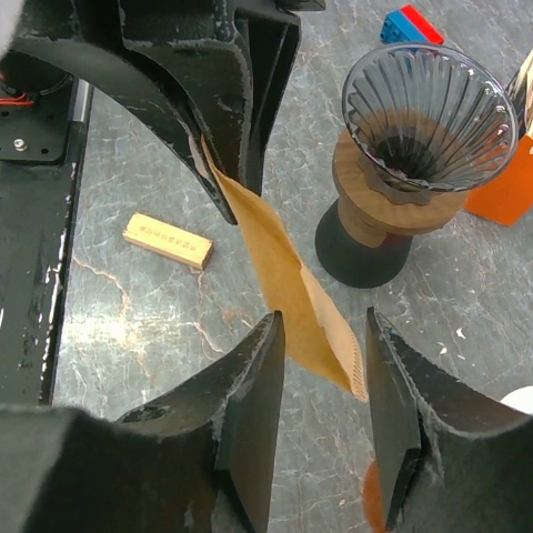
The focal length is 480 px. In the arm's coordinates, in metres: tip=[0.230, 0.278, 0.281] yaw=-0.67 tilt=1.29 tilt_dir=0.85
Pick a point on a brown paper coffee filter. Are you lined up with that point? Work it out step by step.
Brown paper coffee filter: pixel (320, 338)
Where the gripper would land if lowered straight down: (322, 325)
Error right in the picture: about 0.000 m
Error up in the picture: about -0.003 m
Picture right, in the arm's axes = (cos(yaw), sin(yaw)) = (cos(-0.67), sin(-0.67)) = (0.784, -0.621)
Picture up, in the arm's axes = (-sin(yaw), cos(yaw)) = (0.621, 0.784)
Move = error right * picture right + error up * picture up = 0.000 * (0.784, -0.621) + (-0.003) * (0.621, 0.784) = (-0.002, -0.002) m
Goal = tip + move = (0.230, 0.278) + (-0.002, -0.002) = (0.228, 0.276) m
Length of the move = sqrt((-0.002)^2 + (-0.002)^2) = 0.003 m
Lined up (within 0.02 m)? 0.003 < 0.02, so yes
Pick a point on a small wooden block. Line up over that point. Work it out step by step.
Small wooden block: pixel (150, 233)
Where the gripper would land if lowered straight down: (322, 325)
Error right in the picture: about -0.111 m
Error up in the picture: about 0.152 m
Picture right, in the arm's axes = (cos(yaw), sin(yaw)) = (cos(-0.67), sin(-0.67)) = (0.784, -0.621)
Picture up, in the arm's axes = (-sin(yaw), cos(yaw)) = (0.621, 0.784)
Move = error right * picture right + error up * picture up = -0.111 * (0.784, -0.621) + 0.152 * (0.621, 0.784) = (0.007, 0.188) m
Goal = tip + move = (0.230, 0.278) + (0.007, 0.188) = (0.237, 0.466) m
Length of the move = sqrt(0.007^2 + 0.188^2) = 0.188 m
Lined up to begin with (within 0.02 m)? 0.188 >= 0.02, so no
